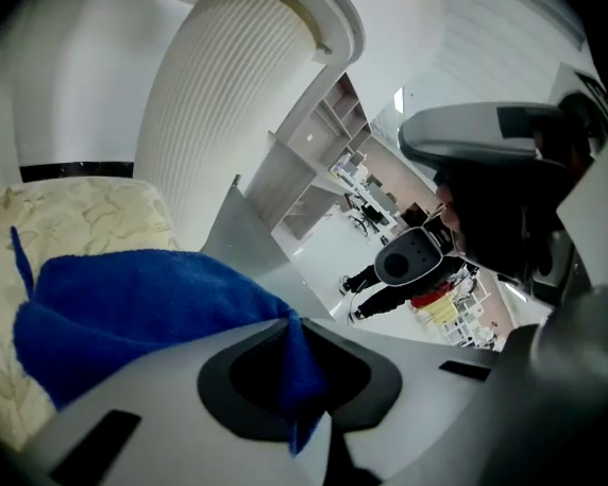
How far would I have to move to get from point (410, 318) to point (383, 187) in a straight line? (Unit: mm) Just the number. 3845
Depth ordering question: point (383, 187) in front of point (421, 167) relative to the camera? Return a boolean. False
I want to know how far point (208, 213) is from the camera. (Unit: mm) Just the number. 420
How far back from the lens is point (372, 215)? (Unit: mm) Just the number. 3693
